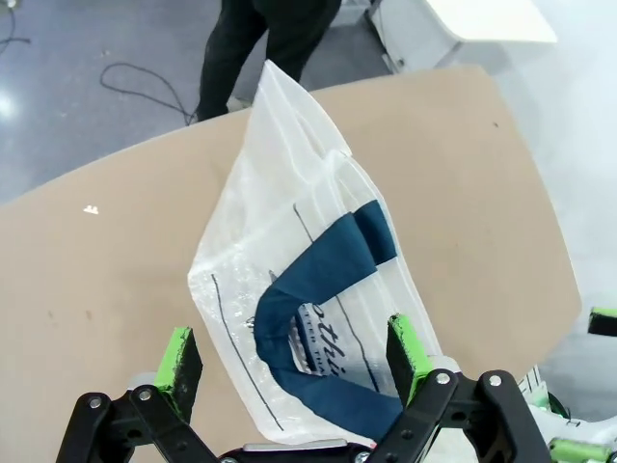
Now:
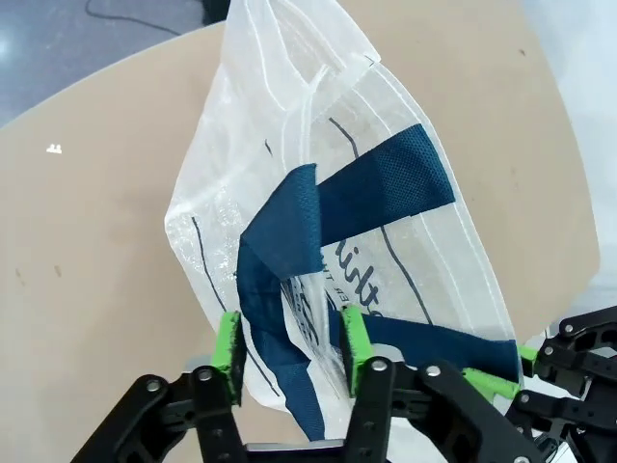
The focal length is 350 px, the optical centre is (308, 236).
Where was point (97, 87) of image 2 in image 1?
[131, 160]
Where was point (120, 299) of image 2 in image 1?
[144, 344]
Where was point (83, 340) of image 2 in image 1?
[107, 378]
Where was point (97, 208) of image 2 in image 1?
[128, 264]
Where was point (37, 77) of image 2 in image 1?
[52, 141]
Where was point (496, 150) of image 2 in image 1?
[472, 217]
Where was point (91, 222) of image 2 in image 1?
[122, 275]
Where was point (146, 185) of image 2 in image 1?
[172, 248]
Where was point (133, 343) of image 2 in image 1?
hidden
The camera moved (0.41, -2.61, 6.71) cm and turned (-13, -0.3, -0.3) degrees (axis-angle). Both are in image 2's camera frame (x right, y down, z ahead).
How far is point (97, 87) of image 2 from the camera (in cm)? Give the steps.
In image 1: (131, 160)
Lens distortion: too large to triangulate
Depth by eye ≈ 31.6 cm
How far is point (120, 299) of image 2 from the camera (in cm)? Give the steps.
In image 1: (144, 344)
Lens distortion: too large to triangulate
Depth by eye ≈ 33.3 cm
